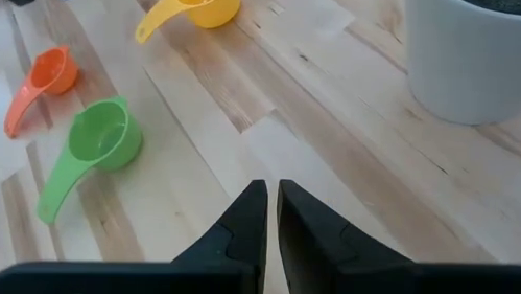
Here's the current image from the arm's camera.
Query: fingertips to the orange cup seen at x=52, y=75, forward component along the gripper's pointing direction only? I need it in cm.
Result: 33.6
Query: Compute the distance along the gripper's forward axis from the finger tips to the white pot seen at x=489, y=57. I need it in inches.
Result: 4.0
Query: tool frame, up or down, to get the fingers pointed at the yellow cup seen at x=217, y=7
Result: up
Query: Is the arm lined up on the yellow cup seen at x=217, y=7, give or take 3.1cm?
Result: no
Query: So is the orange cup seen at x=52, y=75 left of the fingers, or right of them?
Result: left
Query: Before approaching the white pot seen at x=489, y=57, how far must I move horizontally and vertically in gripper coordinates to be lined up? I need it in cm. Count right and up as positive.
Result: (+13.2, +3.0)
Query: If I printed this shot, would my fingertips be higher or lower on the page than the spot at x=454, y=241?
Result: higher
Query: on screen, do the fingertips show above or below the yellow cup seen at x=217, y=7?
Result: below
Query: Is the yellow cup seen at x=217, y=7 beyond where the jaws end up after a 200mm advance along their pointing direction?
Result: yes
